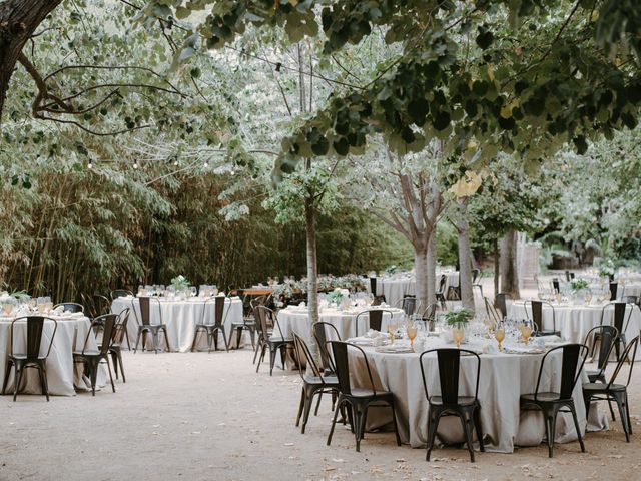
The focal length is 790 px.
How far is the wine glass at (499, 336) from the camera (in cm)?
639.5
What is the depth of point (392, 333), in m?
6.91
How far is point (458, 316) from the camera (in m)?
6.92
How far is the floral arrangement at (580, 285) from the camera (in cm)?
1177.0
